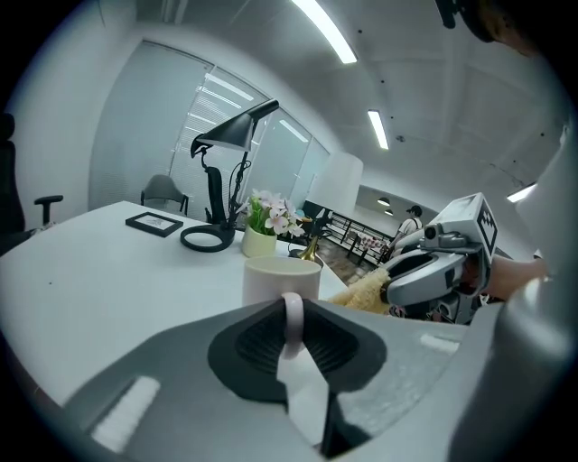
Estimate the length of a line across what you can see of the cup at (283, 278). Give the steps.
Actual size ≈ 7.2 cm
Endpoints: (243, 282), (320, 275)
Size in the image = sqrt((320 - 243)^2 + (282 - 275)^2) = 77 px
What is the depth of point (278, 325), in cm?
8.6
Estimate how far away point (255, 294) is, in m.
0.114
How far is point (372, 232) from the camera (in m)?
3.408
